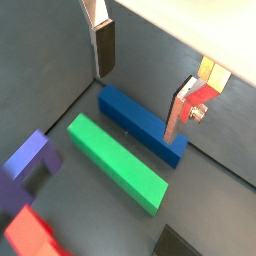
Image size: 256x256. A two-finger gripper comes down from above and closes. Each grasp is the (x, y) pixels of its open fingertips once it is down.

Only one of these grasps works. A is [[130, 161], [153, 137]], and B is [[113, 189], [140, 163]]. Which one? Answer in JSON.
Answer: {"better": "B", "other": "finger_hits_object"}

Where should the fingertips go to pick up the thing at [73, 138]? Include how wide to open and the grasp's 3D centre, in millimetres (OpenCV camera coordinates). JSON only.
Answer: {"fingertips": [[110, 193], [120, 141]], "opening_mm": 85, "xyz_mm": [-17, 52, 301]}

